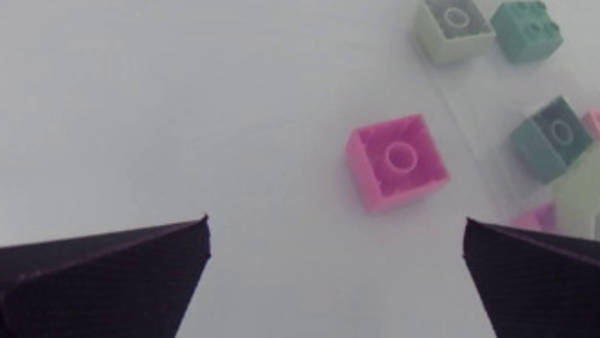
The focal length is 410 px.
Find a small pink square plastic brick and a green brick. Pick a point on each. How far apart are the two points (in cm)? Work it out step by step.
Small pink square plastic brick: at (391, 153), depth: about 16.7 cm
Green brick: at (530, 37), depth: about 21.2 cm
Offset in the image plane: about 10.5 cm
Depth offset = 21.2 - 16.7 = 4.5 cm
Straight-line distance = sqrt(offset in the image plane^2 + depth offset^2) = sqrt(10.5^2 + 4.5^2) = 11.4 cm
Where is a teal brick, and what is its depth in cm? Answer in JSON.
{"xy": [550, 139], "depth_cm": 18.2}
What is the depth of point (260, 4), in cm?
21.6
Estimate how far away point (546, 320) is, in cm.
6.4
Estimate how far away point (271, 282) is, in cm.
15.2
